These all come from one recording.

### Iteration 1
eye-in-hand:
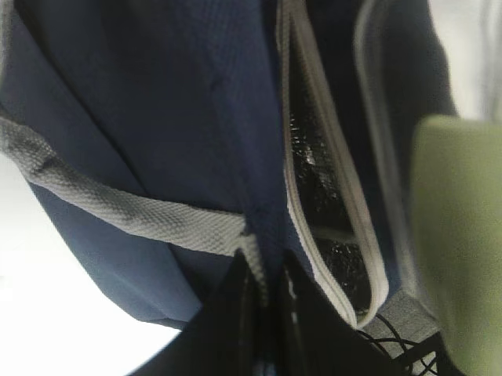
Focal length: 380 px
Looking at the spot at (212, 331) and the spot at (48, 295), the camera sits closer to the spot at (212, 331).
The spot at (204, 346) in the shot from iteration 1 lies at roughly 2.7 in from the camera.
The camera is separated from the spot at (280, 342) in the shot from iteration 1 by 3.7 in.

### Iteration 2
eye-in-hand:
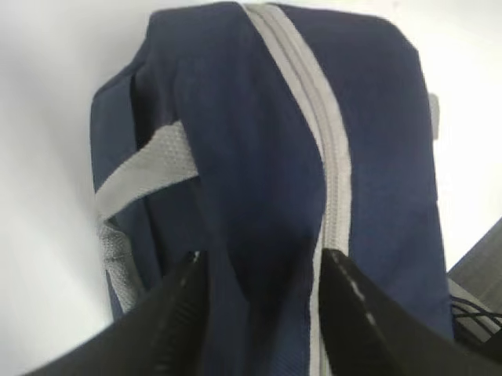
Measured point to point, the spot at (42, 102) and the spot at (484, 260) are 55.7 in apart.
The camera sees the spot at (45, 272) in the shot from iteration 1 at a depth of 11.2 in.
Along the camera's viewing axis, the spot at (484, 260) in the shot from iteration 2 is 51.3 in out.
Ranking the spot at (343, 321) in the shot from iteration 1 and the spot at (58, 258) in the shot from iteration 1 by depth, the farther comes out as the spot at (58, 258) in the shot from iteration 1.
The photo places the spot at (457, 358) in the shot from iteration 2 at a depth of 2.5 in.
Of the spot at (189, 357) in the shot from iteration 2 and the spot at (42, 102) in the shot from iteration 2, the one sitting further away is the spot at (42, 102) in the shot from iteration 2.
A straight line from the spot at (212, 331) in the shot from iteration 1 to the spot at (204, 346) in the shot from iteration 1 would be 0.2 in long.
